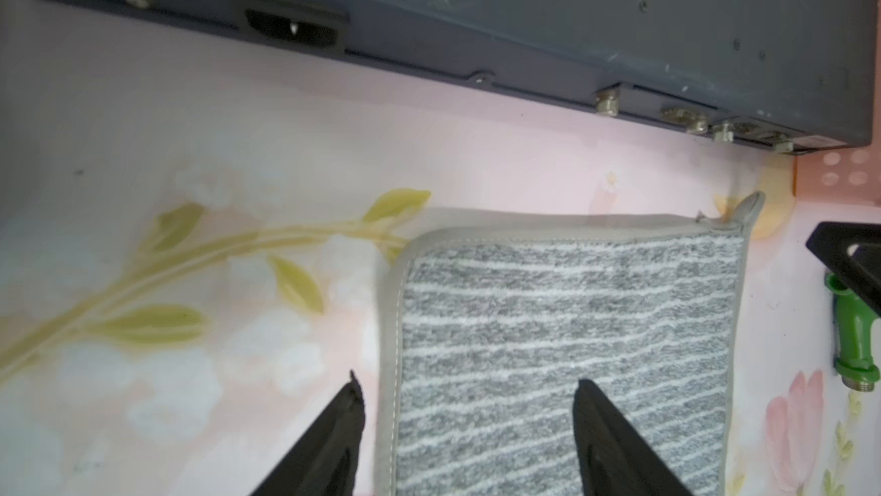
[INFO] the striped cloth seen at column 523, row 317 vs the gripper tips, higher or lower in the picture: higher
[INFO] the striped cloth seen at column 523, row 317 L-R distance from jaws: right 1.1 inches
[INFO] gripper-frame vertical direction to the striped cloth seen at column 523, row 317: down
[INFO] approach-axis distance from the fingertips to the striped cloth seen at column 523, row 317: 2.6 inches
